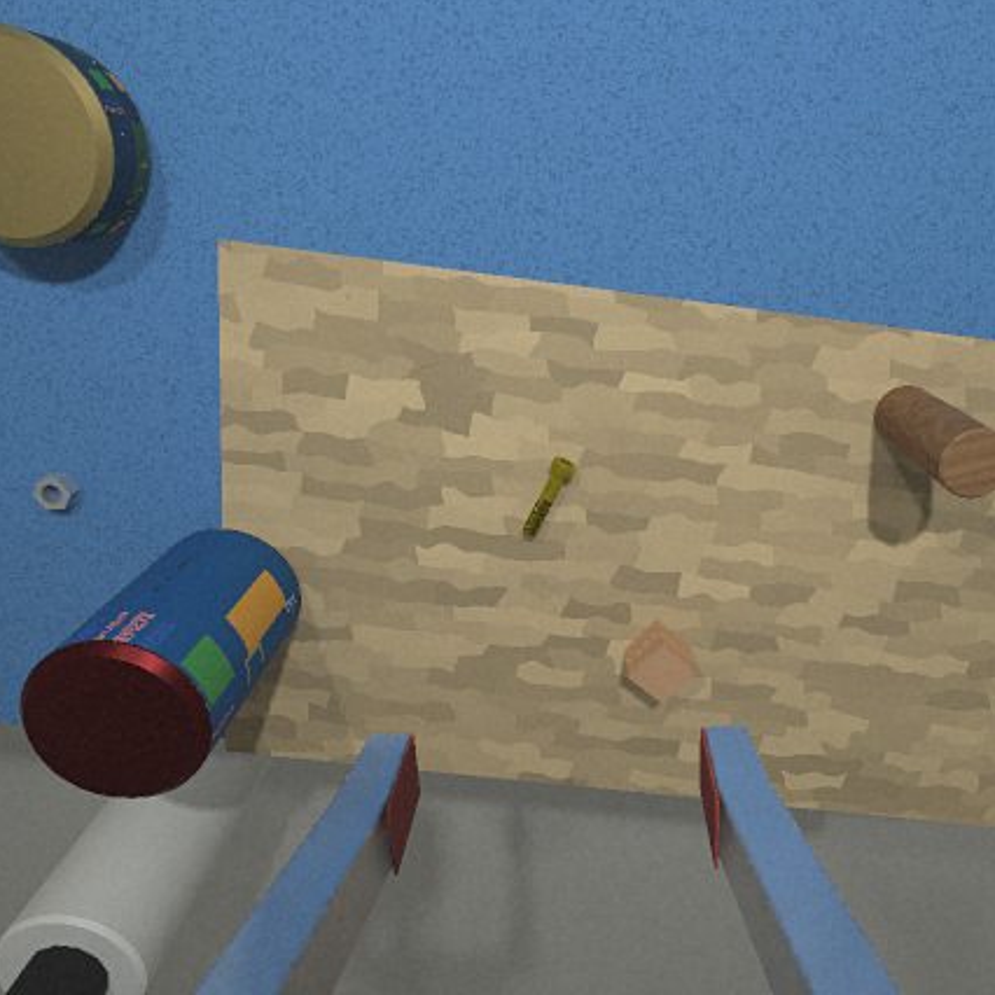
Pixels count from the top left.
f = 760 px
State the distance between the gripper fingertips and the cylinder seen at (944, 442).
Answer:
22 cm.
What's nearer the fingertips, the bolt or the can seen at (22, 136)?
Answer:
The bolt.
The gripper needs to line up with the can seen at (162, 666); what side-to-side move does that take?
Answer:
16 cm to the left.
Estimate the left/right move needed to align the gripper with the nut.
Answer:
26 cm to the left.
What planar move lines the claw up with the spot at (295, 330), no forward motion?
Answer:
13 cm to the left and 6 cm up.
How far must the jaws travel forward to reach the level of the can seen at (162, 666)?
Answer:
12 cm.
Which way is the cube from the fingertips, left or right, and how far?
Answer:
4 cm to the right.
